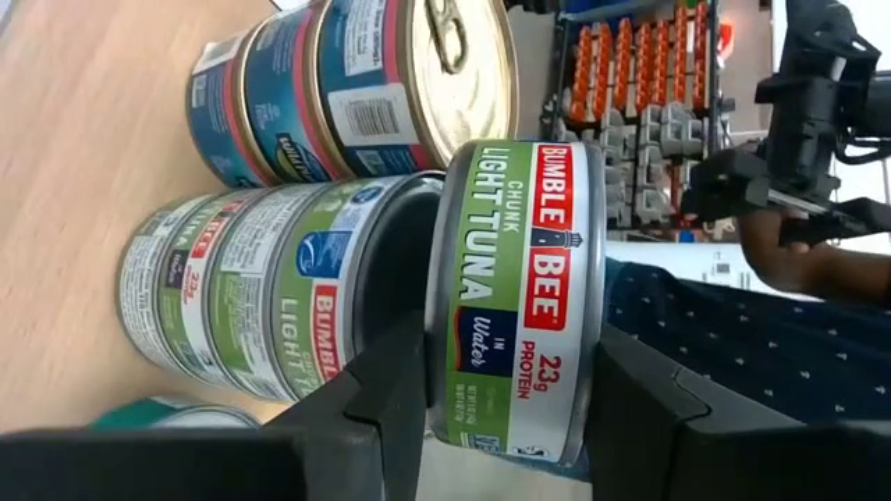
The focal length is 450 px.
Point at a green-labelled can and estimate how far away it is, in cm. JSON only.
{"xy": [515, 287], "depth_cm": 8.6}
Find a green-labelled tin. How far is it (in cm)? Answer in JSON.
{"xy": [240, 294], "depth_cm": 13.4}
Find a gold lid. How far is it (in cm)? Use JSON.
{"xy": [465, 99], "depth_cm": 16.4}
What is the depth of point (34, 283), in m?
0.155
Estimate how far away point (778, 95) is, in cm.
34.9
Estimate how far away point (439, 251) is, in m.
0.092
